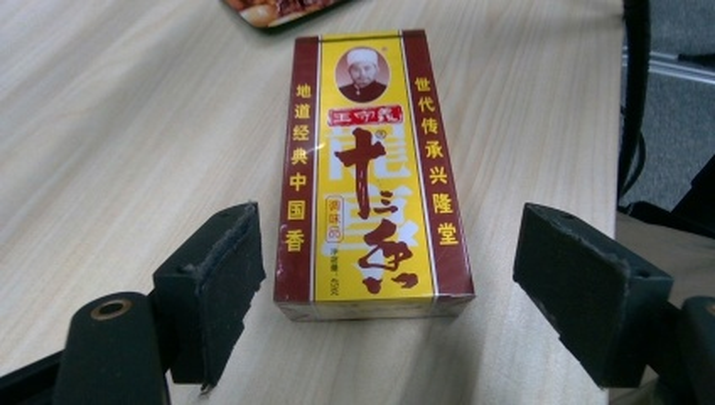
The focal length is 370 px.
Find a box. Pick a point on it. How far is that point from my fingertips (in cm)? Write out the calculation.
Where the fingertips would meet: at (388, 227), depth ≈ 11.4 cm
Box: at (371, 169), depth ≈ 12.6 cm
Ahead = object depth − fingertip depth = 12.6 − 11.4 = 1.2 cm
Right of the fingertips ≈ -0.5 cm
Down from the fingertips ≈ -1.9 cm
Total distance = √(ahead² + right² + down²) = √(1.2² + (-0.5)² + (-1.9)²) = 2.3 cm
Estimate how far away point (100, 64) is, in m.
0.20
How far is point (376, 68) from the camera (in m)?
0.15
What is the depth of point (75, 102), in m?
0.18
